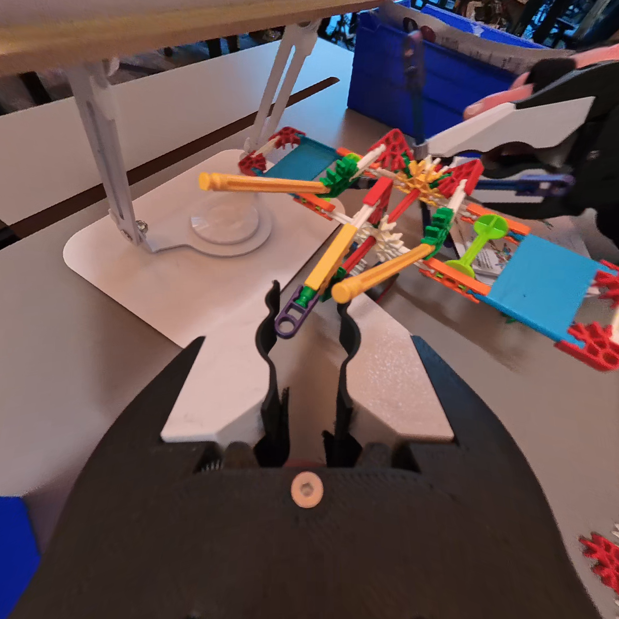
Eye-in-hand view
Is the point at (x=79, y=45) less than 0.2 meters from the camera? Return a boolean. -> true
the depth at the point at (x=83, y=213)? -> 23.4 centimeters
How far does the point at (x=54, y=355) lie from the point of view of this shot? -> 17.2 centimeters
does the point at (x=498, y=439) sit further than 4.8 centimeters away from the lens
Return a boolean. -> true
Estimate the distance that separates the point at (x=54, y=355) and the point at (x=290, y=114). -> 40.8 centimeters
